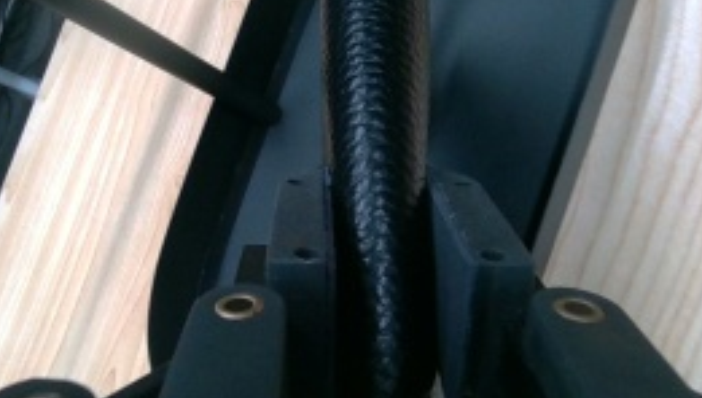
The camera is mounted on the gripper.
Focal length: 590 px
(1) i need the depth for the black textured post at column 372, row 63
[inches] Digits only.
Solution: 4.2
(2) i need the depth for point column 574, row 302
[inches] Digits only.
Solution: 3.0
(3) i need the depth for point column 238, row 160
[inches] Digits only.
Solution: 10.9
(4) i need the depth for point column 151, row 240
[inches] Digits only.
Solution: 12.2
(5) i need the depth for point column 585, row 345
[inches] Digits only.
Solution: 2.7
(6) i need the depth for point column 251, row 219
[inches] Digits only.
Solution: 10.8
